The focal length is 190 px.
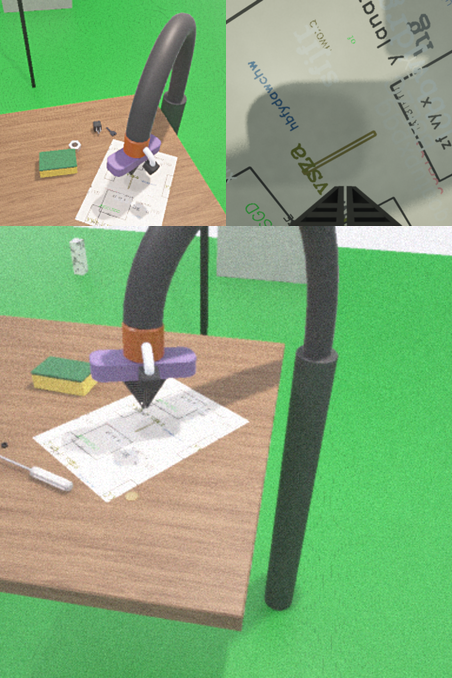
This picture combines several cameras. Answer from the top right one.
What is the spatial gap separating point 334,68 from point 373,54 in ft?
0.074

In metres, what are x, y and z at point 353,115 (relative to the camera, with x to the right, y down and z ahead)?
(0.009, 0.002, 0.113)

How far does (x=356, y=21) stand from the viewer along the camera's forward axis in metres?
0.101

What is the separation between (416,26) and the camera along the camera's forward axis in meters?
0.102

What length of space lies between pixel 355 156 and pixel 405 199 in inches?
1.86

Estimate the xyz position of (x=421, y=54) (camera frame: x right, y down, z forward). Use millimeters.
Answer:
(46, -33, 105)

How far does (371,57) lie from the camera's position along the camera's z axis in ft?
0.345

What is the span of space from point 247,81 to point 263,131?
30 millimetres

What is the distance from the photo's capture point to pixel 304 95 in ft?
0.359

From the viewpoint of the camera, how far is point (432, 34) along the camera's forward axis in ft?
0.338

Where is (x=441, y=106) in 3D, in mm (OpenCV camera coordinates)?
(62, -4, 113)

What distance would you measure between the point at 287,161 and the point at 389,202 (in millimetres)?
74

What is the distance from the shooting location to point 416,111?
0.371ft

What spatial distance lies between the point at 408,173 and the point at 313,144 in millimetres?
64

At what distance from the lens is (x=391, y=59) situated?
0.106 m

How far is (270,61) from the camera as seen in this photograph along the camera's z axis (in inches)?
4.12

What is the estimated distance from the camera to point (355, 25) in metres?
0.101
